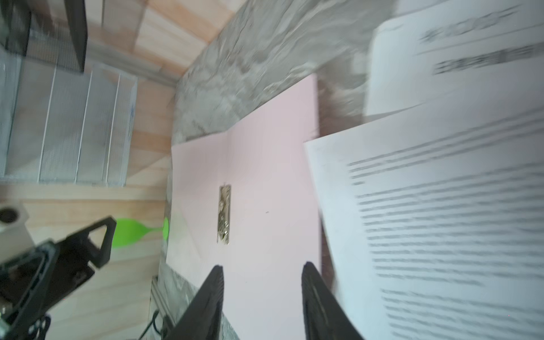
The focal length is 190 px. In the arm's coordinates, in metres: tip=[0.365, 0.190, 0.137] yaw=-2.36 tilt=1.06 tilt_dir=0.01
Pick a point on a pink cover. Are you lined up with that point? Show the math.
Pink cover: at (254, 157)
Spot straight below the gripper: (365, 243)
Error right in the image ≈ -0.157 m
Error up in the image ≈ 0.103 m
Image right, in the arm's axes = (cos(yaw), sin(yaw)) = (cos(-2.36), sin(-2.36)) = (-0.710, -0.704)
Image up, in the arm's axes = (-sin(yaw), cos(yaw)) = (0.704, -0.710)
Move = error right × image right + error up × image up = -0.157 × (-0.710, -0.704) + 0.103 × (0.704, -0.710) = (0.184, 0.037) m
Target = tip + move = (0.365, 0.190) + (0.184, 0.037) = (0.549, 0.227) m
Distance to move = √(0.184² + 0.037²) = 0.188 m
Lined up (within 0.02 m)? 0.188 ≥ 0.02, so no
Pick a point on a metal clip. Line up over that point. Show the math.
Metal clip: at (223, 220)
Spot straight below the gripper: (365, 243)
Error right in the image ≈ -0.247 m
Error up in the image ≈ 0.007 m
Image right, in the arm's axes = (cos(yaw), sin(yaw)) = (cos(-2.36), sin(-2.36)) = (-0.710, -0.704)
Image up, in the arm's axes = (-sin(yaw), cos(yaw)) = (0.704, -0.710)
Move = error right × image right + error up × image up = -0.247 × (-0.710, -0.704) + 0.007 × (0.704, -0.710) = (0.180, 0.169) m
Target = tip + move = (0.365, 0.190) + (0.180, 0.169) = (0.545, 0.359) m
Distance to move = √(0.180² + 0.169²) = 0.247 m
Lined up before the move (within 0.02 m)? 0.247 ≥ 0.02, so no
